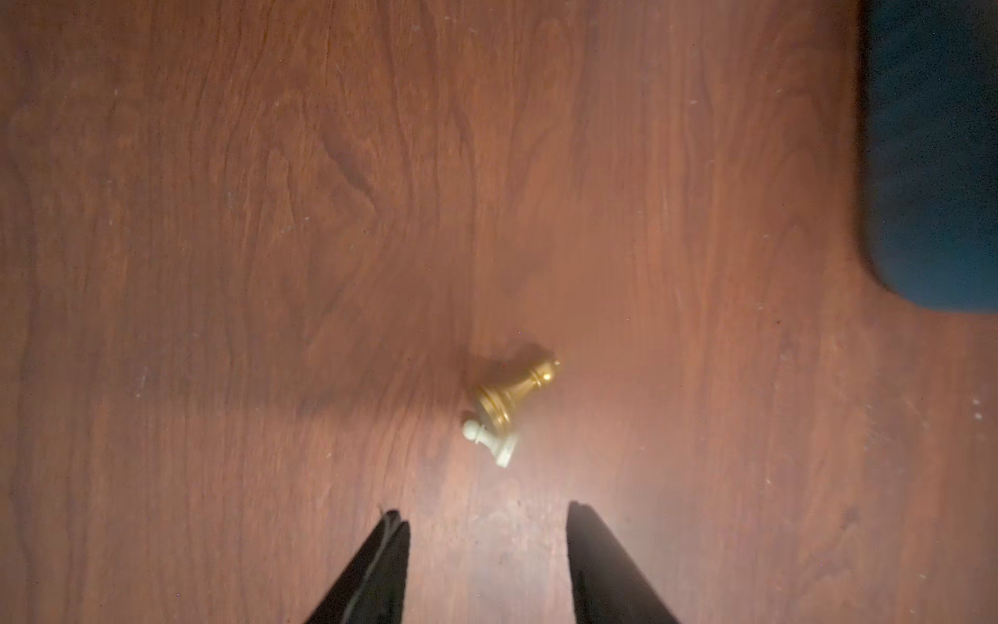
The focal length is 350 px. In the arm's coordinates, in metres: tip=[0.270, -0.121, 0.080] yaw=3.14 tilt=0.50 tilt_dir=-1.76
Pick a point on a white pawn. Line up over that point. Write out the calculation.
White pawn: at (500, 447)
Going straight down, the gripper lands at: (479, 435)
Gap right in the picture: about 0.009 m
Gap up in the picture: about -0.003 m
Picture right, in the arm's axes = (cos(yaw), sin(yaw)) = (cos(3.14), sin(3.14)) = (-1.000, 0.002)
Picture up, in the arm's axes = (-sin(yaw), cos(yaw)) = (-0.002, -1.000)
Move = gap right * picture right + gap up * picture up = 0.009 * (-1.000, 0.002) + (-0.003) * (-0.002, -1.000) = (-0.009, 0.003) m
Goal = tip + move = (0.270, -0.121) + (-0.009, 0.003) = (0.261, -0.118) m
Length of the move = sqrt((-0.009)^2 + 0.003^2) = 0.009 m
Lined up before moving (within 0.02 m)? 0.009 < 0.02, so yes
